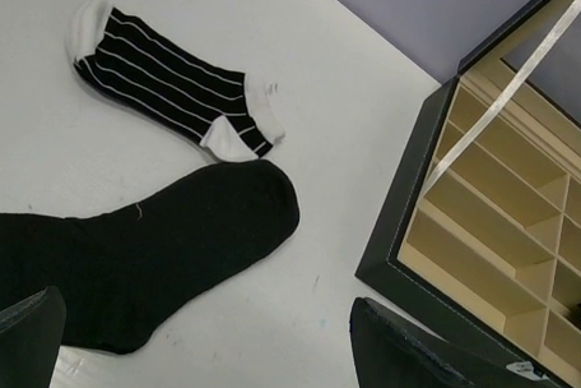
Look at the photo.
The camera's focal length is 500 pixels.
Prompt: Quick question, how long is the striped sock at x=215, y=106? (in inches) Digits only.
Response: 7.6

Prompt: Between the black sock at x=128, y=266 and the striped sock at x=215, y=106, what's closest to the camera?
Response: black sock

